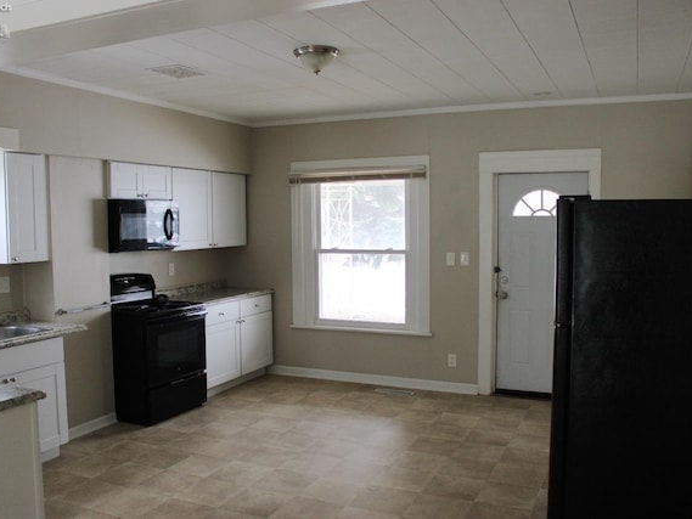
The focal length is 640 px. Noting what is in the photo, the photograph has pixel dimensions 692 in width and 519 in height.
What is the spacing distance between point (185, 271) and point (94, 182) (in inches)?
58.4

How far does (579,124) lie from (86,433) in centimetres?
446

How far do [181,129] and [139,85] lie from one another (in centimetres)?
90

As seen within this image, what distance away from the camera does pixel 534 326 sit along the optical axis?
5441mm

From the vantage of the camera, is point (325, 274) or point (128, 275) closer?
point (128, 275)

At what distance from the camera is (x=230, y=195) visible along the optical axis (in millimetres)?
6147

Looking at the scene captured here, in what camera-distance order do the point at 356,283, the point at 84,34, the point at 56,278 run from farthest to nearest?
1. the point at 356,283
2. the point at 56,278
3. the point at 84,34

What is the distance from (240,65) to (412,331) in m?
2.91

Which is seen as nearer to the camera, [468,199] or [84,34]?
[84,34]

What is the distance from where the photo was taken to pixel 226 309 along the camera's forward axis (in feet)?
18.6

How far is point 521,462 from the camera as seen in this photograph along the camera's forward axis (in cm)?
405

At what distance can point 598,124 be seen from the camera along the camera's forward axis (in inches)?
200

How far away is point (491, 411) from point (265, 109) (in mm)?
3180

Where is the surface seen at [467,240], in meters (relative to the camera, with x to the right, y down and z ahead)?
(1.05, -0.17, 5.52)

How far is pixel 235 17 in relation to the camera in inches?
86.9

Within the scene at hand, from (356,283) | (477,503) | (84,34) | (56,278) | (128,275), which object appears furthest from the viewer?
(356,283)

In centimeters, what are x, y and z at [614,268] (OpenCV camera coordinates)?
(101, 3, 238)

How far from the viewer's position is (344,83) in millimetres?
4497

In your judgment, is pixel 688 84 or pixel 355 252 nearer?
pixel 688 84

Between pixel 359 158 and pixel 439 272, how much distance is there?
4.23 ft

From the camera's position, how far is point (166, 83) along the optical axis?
4418mm

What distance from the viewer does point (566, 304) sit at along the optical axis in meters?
2.47

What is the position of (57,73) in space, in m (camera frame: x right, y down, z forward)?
(-1.87, -1.21, 4.17)
